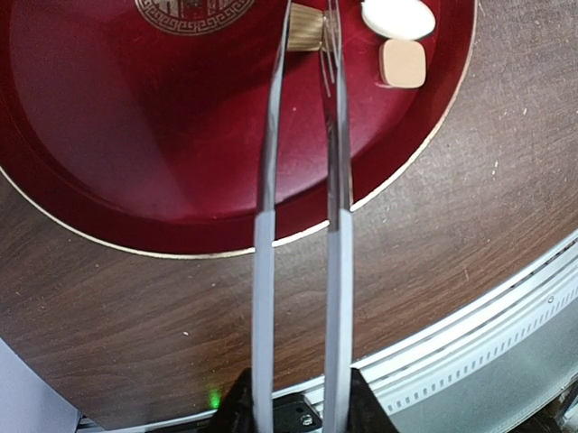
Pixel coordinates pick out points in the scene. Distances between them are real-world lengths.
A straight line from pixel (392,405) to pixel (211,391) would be 20.0 cm long.
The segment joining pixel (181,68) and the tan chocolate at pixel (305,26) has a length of 6.7 cm.
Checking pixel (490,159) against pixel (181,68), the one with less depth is pixel (181,68).
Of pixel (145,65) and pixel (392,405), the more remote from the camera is pixel (392,405).
